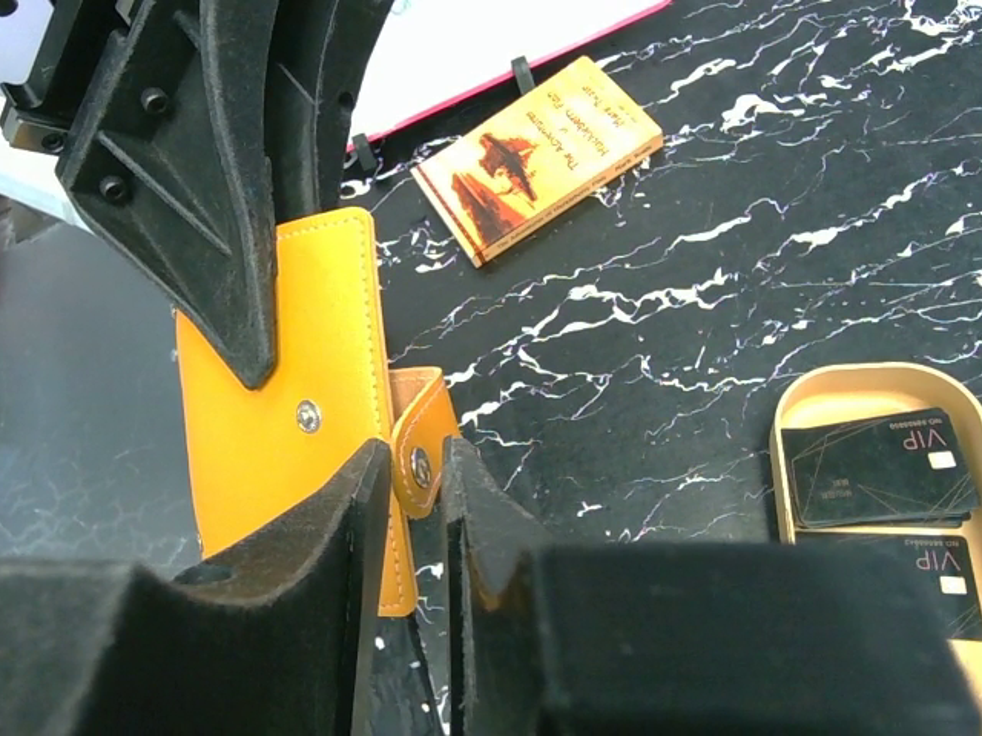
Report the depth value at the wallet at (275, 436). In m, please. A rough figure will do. Around 0.18 m.
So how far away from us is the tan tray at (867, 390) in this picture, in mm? The tan tray at (867, 390) sits about 383 mm away.
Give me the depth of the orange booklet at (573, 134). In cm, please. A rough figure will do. It's roughly 53 cm from the lens.
